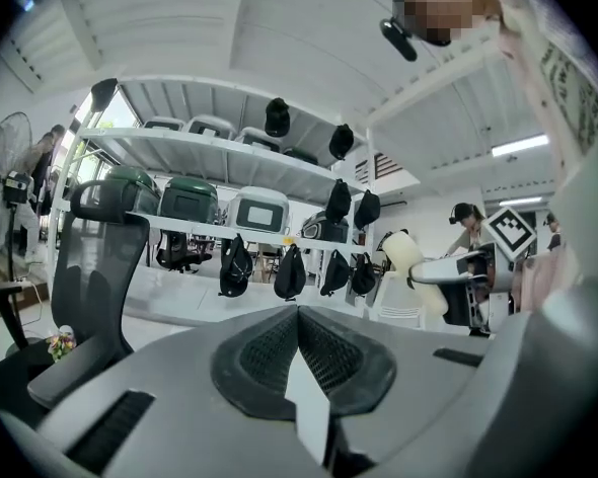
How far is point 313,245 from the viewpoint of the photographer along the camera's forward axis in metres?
0.803

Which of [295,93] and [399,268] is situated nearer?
[399,268]

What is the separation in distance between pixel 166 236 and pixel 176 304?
44.52 inches

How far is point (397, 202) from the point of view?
419.2 centimetres

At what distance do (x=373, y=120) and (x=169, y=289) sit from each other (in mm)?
2762

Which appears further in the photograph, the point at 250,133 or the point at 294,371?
the point at 250,133

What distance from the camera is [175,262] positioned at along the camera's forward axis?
1.299m

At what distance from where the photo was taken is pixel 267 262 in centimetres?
328.0

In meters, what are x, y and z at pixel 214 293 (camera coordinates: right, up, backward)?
(-0.507, -0.331, -0.826)

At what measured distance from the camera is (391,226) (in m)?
4.293

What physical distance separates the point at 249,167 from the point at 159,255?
137.2cm

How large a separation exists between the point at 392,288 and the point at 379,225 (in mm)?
4223

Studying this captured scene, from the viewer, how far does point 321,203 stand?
1469mm

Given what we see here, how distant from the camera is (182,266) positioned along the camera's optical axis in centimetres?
139.7

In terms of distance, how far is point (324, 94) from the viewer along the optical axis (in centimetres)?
146.4

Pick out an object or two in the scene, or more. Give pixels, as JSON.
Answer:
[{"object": "fan", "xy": [3, 168]}]

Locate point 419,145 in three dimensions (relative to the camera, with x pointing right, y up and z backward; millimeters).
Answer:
(2092, 1604, -1995)

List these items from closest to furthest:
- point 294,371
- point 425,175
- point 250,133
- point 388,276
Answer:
point 294,371
point 250,133
point 388,276
point 425,175
